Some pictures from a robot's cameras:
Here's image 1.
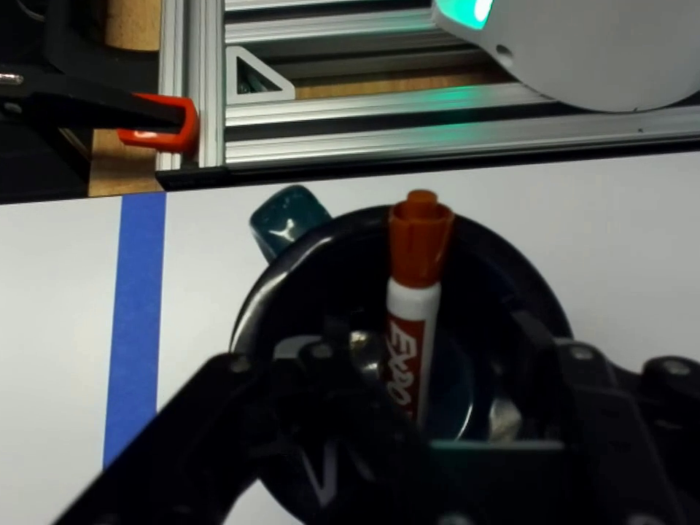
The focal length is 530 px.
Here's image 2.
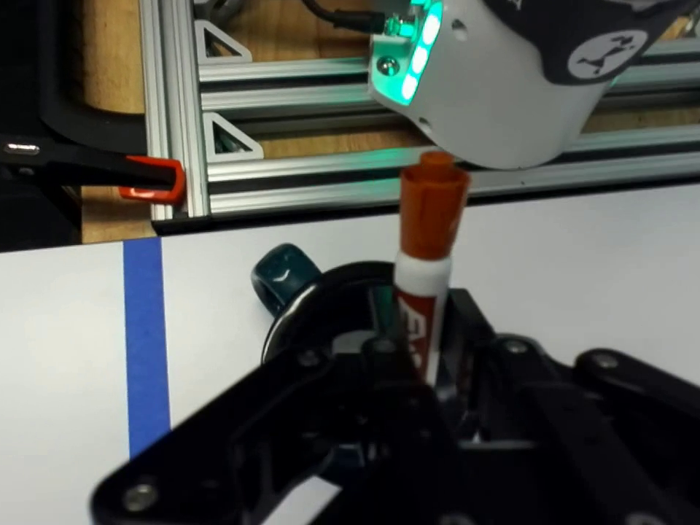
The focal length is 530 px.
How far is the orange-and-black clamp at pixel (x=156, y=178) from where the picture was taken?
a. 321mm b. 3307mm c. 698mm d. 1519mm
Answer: a
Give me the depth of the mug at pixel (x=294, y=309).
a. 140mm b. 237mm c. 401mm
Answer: b
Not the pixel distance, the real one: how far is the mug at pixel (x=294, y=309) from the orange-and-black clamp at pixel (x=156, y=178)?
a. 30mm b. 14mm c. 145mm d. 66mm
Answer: c
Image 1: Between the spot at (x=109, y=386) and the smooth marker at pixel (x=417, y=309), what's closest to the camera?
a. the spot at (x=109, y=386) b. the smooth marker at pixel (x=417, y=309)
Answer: b
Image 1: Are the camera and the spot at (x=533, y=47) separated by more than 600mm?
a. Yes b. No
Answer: b
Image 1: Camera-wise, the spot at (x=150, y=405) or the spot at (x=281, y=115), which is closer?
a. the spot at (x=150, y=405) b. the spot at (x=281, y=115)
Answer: a
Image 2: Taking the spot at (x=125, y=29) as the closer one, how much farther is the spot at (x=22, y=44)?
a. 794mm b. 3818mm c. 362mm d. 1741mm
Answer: a
